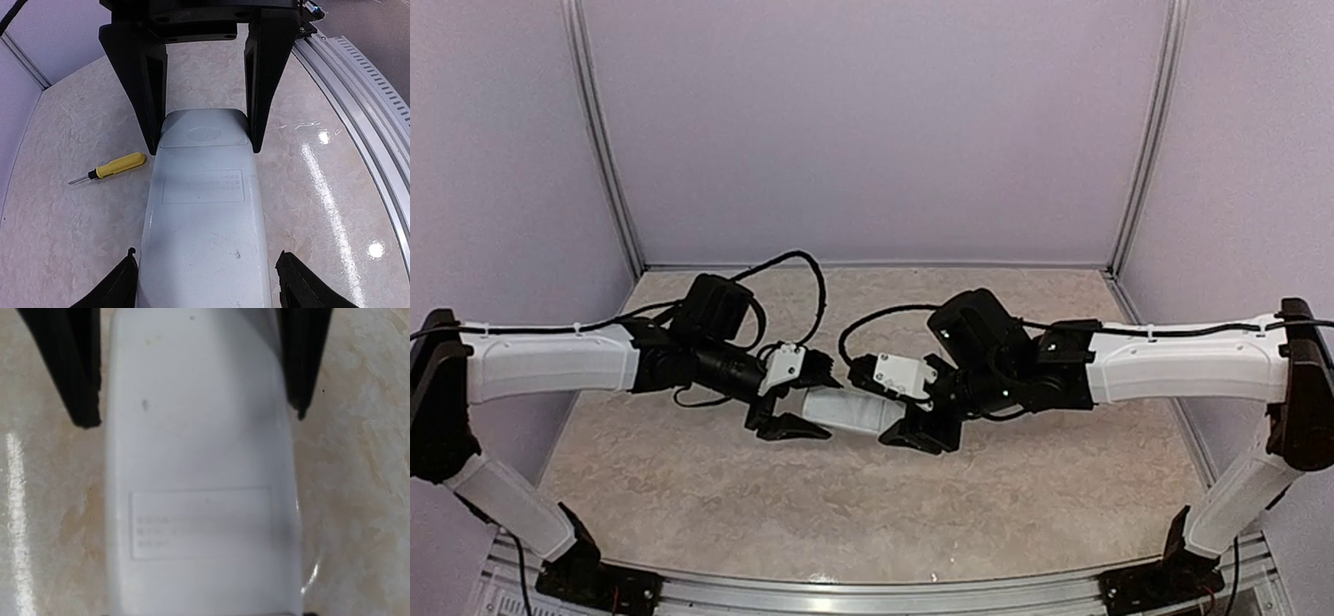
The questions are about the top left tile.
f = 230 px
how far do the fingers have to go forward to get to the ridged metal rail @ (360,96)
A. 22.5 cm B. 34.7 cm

A

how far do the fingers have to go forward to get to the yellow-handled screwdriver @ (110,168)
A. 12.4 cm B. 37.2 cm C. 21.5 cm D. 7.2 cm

C

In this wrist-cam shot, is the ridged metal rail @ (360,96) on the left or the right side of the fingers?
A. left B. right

B

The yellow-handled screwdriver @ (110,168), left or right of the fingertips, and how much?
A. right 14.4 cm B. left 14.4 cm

B

